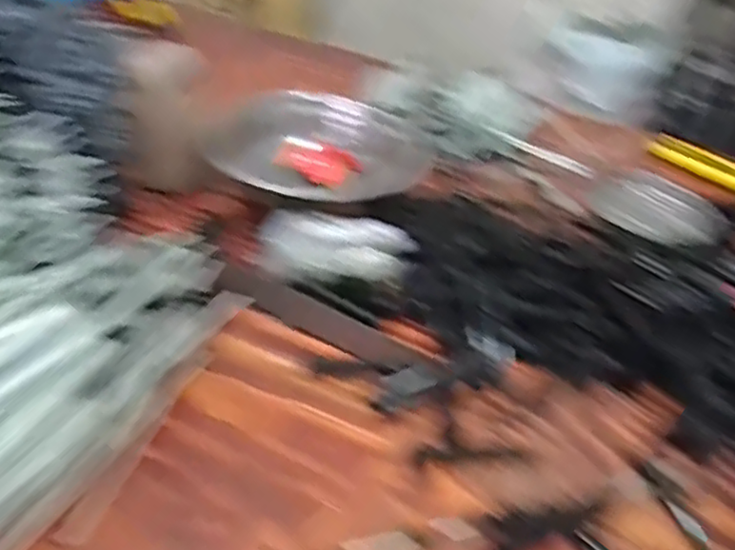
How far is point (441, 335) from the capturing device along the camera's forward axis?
578 mm

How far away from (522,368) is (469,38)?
1620 mm

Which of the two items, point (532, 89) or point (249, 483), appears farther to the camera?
point (532, 89)

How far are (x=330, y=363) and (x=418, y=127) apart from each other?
1.265 feet

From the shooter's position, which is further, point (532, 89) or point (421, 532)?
point (532, 89)

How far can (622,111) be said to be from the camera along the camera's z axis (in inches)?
54.72

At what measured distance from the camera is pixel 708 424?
20.60 inches

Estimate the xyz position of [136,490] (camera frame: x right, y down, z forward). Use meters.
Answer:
(-0.152, 0.142, 0.455)

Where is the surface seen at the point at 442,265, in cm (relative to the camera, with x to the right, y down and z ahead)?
(6.8, -0.8, 62.4)

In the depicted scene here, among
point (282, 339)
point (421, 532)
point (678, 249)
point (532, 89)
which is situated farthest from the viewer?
point (532, 89)

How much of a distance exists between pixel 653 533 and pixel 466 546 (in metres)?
0.125

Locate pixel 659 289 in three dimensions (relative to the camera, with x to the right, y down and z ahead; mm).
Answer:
(267, 13, 630)

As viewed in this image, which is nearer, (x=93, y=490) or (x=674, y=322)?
(x=93, y=490)

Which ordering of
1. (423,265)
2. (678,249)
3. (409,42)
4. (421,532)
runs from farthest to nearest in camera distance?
(409,42) > (678,249) > (423,265) > (421,532)

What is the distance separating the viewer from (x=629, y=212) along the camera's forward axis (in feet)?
2.469

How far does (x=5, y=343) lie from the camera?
436 millimetres

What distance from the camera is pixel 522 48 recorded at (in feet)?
6.543

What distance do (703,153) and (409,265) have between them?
1.743 feet

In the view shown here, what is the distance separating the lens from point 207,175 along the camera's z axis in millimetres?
792

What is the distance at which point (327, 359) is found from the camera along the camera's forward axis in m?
0.551

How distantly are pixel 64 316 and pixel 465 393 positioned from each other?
297mm

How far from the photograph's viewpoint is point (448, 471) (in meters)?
0.486

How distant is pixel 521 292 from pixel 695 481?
0.198m
